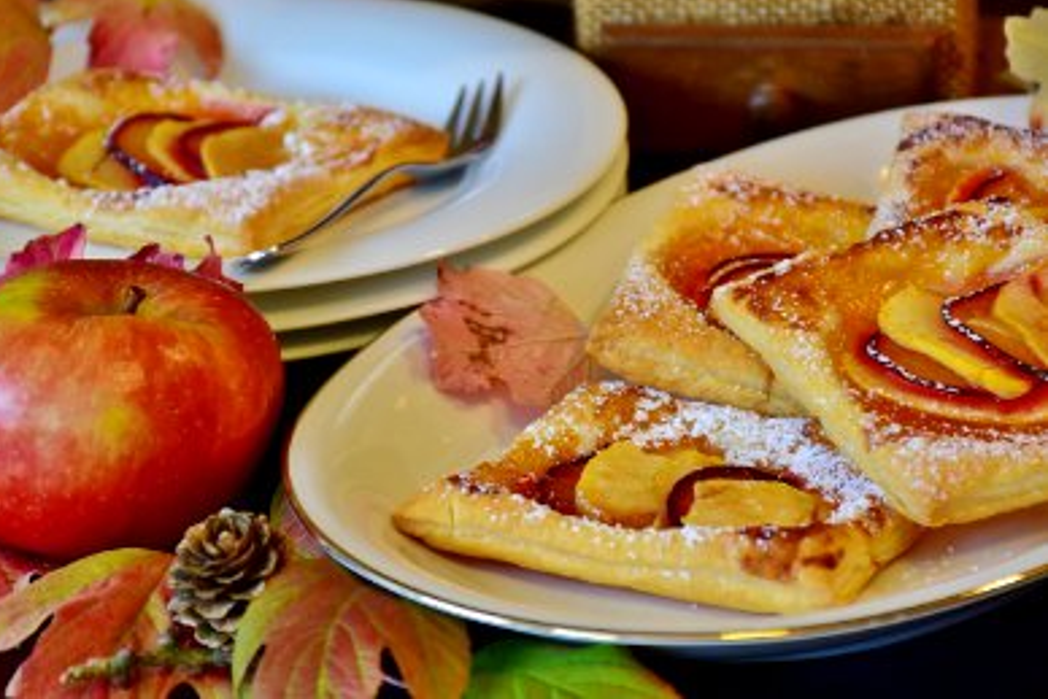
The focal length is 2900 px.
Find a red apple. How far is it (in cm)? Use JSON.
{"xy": [98, 406], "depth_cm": 54.6}
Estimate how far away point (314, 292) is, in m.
0.636
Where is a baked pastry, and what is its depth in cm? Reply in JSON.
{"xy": [163, 163], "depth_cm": 72.0}
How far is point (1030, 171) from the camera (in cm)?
62.8
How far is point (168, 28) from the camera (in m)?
0.791
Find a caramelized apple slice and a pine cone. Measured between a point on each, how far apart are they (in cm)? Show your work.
Caramelized apple slice: pixel (952, 344), depth ≈ 54.7 cm
Pine cone: pixel (222, 573), depth ≈ 53.7 cm
Difference across the image ≈ 14.3 cm
Depth difference = 54.7 − 53.7 = 1.0 cm
Total distance = √(difference across the image² + depth difference²) = √(14.3² + 1.0²) = 14.3 cm
